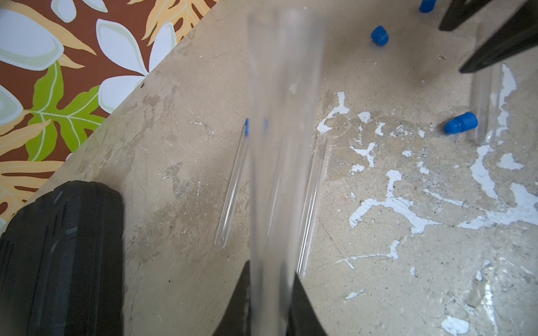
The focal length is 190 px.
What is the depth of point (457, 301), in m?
0.150
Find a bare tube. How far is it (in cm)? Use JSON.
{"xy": [225, 225], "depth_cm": 23.2}
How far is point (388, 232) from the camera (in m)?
0.180
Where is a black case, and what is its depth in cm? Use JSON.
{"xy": [60, 240], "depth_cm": 21.4}
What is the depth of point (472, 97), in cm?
19.8
